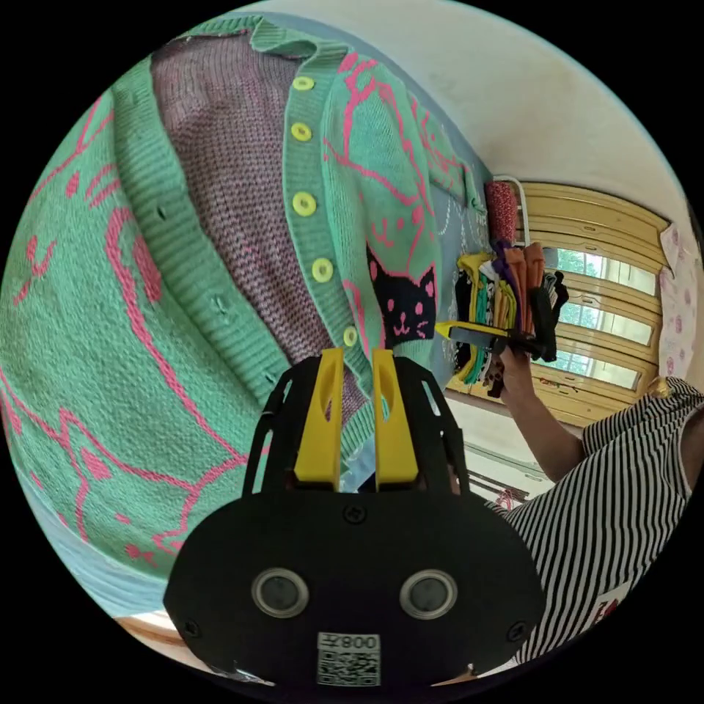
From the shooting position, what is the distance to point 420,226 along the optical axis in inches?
10.50

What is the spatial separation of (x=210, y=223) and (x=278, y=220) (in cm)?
5.6

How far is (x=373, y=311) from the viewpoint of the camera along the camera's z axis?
22.8 centimetres

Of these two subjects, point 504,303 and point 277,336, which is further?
point 504,303

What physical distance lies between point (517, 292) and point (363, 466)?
51.9cm

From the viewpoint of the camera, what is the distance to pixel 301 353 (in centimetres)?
18.3

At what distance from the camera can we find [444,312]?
1.477 ft

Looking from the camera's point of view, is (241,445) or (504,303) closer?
(241,445)

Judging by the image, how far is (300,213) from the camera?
14.5cm

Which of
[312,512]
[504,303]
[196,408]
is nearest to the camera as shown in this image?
[312,512]

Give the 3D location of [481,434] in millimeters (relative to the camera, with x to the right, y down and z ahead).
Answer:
(1341, 796, 1867)

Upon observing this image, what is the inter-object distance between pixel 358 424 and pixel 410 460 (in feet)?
0.73

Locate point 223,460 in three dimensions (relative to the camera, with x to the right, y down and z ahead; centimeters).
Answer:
(-11.2, 8.7, 14.3)

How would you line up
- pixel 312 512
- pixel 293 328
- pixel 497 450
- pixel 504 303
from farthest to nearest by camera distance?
pixel 497 450
pixel 504 303
pixel 293 328
pixel 312 512

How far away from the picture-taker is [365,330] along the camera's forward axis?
223 mm

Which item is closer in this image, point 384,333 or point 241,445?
point 241,445

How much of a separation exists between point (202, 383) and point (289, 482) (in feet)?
0.34

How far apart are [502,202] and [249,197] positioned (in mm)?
1143

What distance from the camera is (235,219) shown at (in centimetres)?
11.7

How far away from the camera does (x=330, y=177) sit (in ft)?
0.49

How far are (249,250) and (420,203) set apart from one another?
26.7cm

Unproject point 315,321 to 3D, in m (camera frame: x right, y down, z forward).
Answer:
(-0.037, -0.035, 0.192)

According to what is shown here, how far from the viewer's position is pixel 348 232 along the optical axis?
0.587 feet
